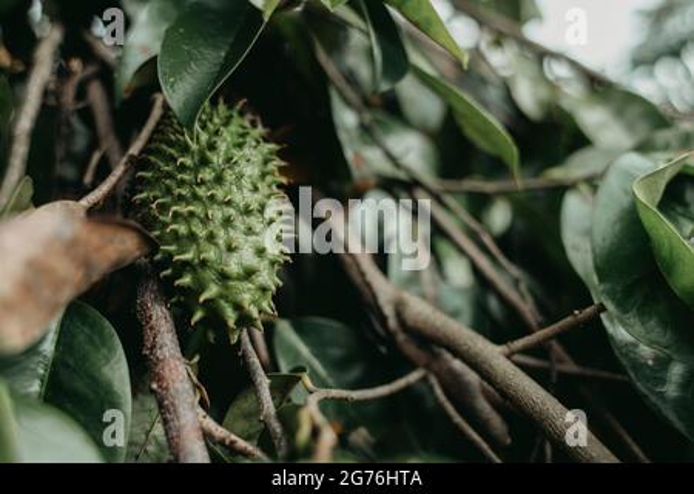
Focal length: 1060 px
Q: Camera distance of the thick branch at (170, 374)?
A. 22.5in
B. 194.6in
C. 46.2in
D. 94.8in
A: A
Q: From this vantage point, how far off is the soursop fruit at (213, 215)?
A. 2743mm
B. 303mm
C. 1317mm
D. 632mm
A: D
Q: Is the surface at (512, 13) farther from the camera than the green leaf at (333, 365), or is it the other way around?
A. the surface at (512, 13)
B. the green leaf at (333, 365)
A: A
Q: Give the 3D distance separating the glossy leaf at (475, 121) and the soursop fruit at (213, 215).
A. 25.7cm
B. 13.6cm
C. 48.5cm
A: A
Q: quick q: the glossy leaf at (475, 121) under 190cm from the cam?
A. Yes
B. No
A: A
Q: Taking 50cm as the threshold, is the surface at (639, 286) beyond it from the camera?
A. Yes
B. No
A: A
